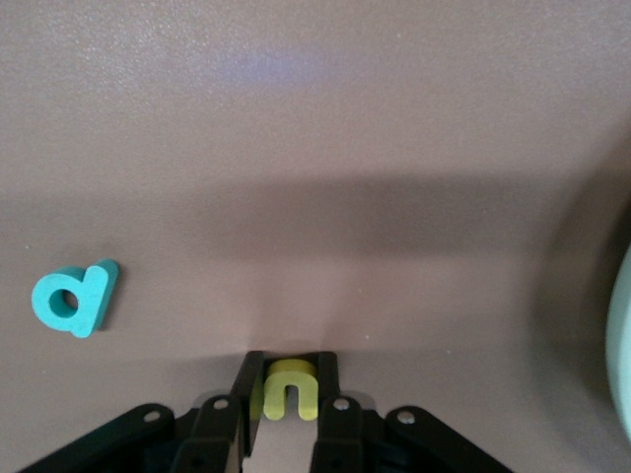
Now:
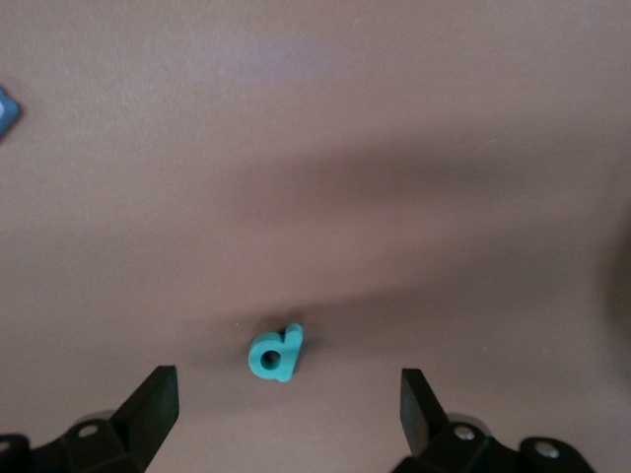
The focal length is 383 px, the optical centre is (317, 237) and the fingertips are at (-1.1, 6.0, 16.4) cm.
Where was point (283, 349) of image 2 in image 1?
[81, 290]
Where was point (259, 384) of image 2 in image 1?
[44, 333]
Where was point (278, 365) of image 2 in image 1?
[75, 313]
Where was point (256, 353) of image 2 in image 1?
[45, 289]
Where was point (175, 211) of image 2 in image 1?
out of view
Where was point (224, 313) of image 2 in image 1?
[11, 229]
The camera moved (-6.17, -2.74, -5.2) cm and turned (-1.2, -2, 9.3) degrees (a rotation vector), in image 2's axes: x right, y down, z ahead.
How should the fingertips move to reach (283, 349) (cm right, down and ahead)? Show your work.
In image 1: (81, 290)
Lens distortion: small
Corrected for the turn = (81, 290) rotated by (1.2, 2, -9.3) degrees = (110, 316)
Disparity in x = 110 − 283 = -173 px
Pixels from centre = 110 − 317 = -207 px
Depth = (focal length × move right − pixels from centre × move ahead) / disparity = (383 × (-6.17) − (-207) × (-5.2)) / (-173) = (-2363.11 − 1076.4) / (-173) = -3439.51 / (-173) = 19.9 cm
Right of the camera = (x − centre x) × depth / focal length = (283 − 317) × 19.9 / 383 = -1.8 cm
Down from the camera = (y − centre y) × depth / focal length = (349 − 237) × 19.9 / 383 = 5.8 cm
Offset = (right, down, depth) − fingertips = (-1.8, 5.8, 19.9) − (-1.1, 6.0, 16.4) = (-0.7, -0.2, 3.5) cm
Between the fingers? no
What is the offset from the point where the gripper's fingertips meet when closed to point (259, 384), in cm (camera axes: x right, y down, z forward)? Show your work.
In image 1: (44, 333)
Lens distortion: small
Corrected for the turn = (44, 333) rotated by (1.2, 2, -9.3) degrees = (83, 363)
Disparity in x = 83 − 259 = -176 px
Pixels from centre = 83 − 317 = -234 px
Depth = (focal length × move right − pixels from centre × move ahead) / disparity = (383 × (-6.17) − (-234) × (-5.2)) / (-176) = (-2363.11 − 1216.8) / (-176) = -3579.91 / (-176) = 20.3 cm
Right of the camera = (x − centre x) × depth / focal length = (259 − 317) × 20.3 / 383 = -3.1 cm
Down from the camera = (y − centre y) × depth / focal length = (384 − 237) × 20.3 / 383 = 7.8 cm
Offset = (right, down, depth) − fingertips = (-3.1, 7.8, 20.3) − (-1.1, 6.0, 16.4) = (-2.0, 1.8, 3.9) cm
Between the fingers? no
